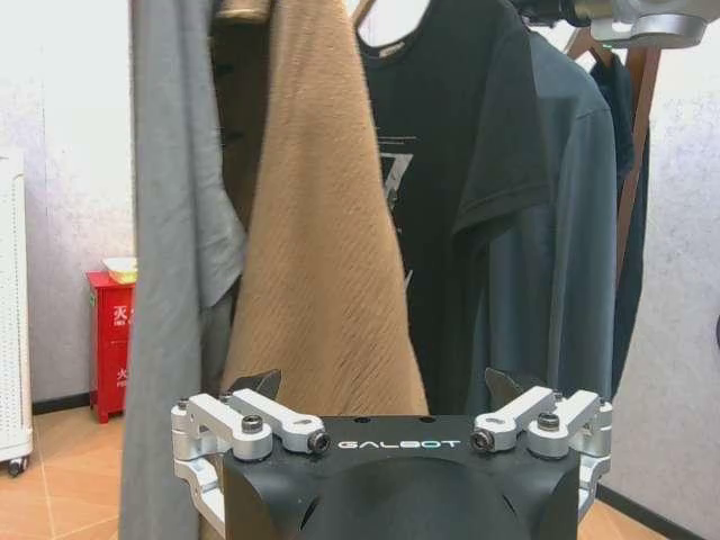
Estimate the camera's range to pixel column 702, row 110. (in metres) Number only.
1.26
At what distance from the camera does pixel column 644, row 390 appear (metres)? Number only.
1.42
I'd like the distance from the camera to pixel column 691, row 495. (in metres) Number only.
1.35
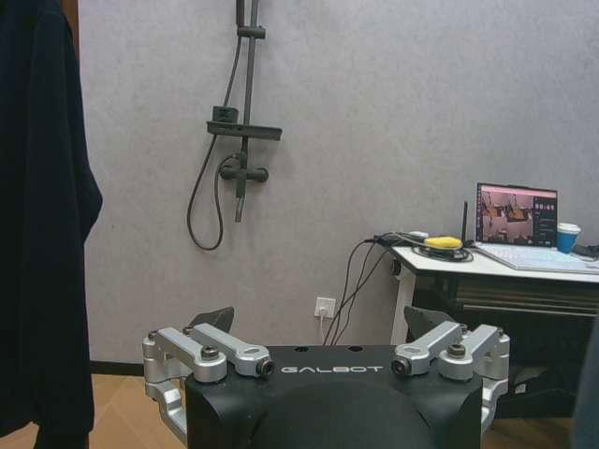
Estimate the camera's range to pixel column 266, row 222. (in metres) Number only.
1.56
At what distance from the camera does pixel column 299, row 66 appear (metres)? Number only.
1.45
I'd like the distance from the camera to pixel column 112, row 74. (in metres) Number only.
1.43
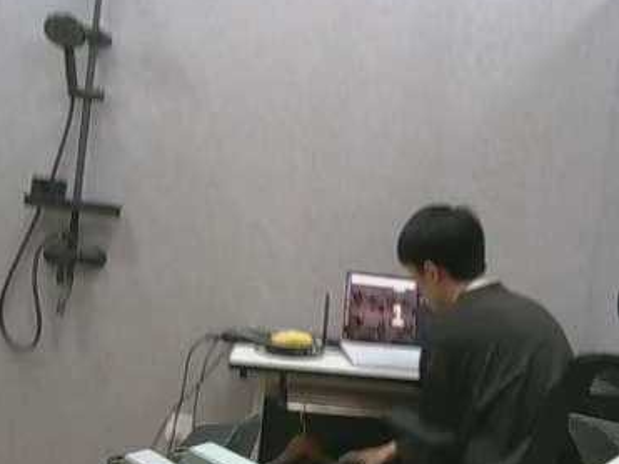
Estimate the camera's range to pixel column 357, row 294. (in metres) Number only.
2.11
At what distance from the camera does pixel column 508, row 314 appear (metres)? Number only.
1.37
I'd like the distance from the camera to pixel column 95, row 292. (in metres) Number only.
2.28
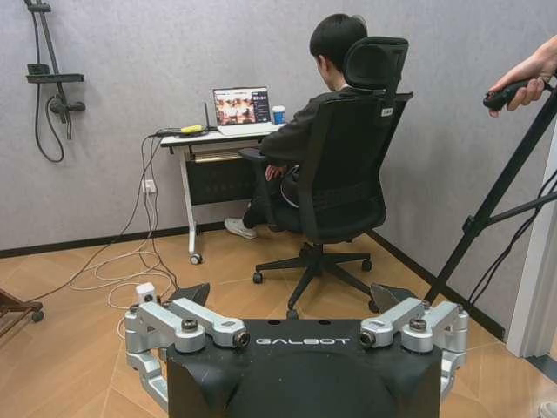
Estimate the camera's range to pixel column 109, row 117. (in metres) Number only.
2.18
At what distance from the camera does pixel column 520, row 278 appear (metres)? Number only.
1.24
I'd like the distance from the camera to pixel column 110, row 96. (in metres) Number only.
2.14
